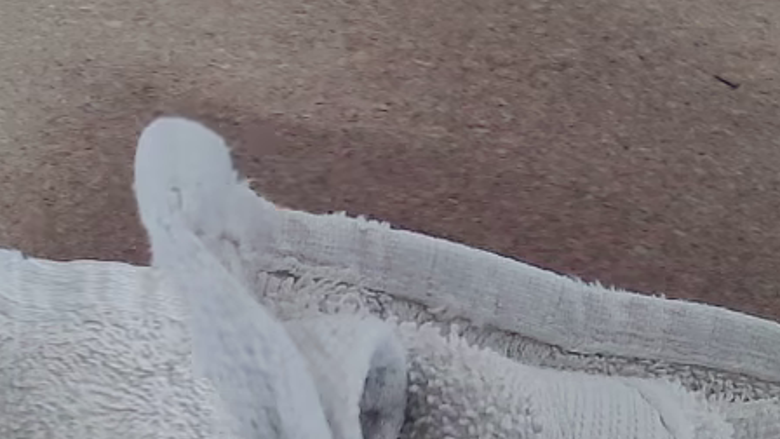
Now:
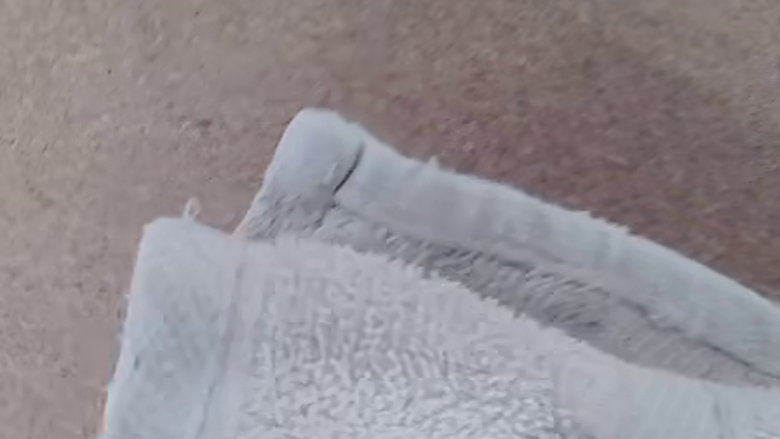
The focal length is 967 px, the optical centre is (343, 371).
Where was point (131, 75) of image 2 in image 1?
out of view
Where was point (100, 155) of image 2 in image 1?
out of view
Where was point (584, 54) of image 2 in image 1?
[152, 73]
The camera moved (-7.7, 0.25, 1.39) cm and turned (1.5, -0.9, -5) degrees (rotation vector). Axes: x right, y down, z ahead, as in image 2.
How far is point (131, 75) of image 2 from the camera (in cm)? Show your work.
Match in image 1: out of view, so can't triangulate
Estimated depth ≈ 17.9 cm
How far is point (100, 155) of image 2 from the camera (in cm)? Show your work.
Match in image 1: out of view, so can't triangulate
Estimated depth ≈ 18.0 cm
